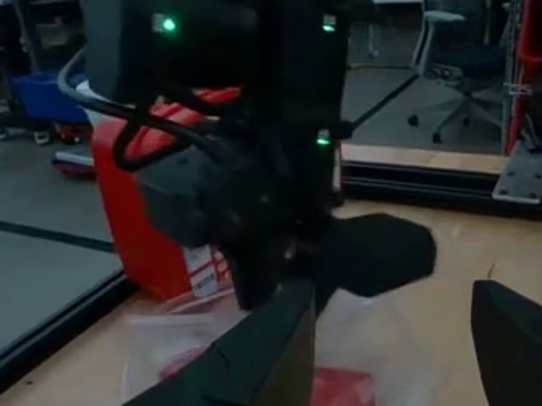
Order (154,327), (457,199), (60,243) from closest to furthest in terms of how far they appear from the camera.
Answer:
(154,327), (457,199), (60,243)

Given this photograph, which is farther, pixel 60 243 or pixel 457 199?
pixel 60 243

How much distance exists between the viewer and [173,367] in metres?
0.402

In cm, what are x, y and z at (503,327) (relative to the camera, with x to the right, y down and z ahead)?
(4.0, 2.1, 8.4)

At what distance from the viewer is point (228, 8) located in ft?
0.778

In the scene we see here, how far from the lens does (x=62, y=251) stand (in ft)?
7.985

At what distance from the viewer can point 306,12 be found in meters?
0.248

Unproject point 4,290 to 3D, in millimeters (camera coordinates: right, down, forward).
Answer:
(-1024, 342, 2201)

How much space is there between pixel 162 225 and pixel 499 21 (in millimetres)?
3220

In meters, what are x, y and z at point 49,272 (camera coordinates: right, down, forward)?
(-0.882, 0.283, 2.266)

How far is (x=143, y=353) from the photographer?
42.5cm

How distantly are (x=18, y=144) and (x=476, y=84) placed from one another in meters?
3.189

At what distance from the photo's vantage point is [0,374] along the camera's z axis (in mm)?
410

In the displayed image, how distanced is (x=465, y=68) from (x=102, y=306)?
2706 mm

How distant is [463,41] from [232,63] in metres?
3.031

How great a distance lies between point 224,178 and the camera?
0.246 metres

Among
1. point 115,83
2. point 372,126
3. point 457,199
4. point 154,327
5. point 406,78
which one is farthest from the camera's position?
point 406,78

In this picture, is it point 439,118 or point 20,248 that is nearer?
point 20,248

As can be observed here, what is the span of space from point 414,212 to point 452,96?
317.5 cm

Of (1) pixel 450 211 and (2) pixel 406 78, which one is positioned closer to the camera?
(1) pixel 450 211

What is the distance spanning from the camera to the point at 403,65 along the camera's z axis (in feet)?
14.118

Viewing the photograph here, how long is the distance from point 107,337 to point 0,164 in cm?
358.5

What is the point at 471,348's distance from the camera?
369 millimetres
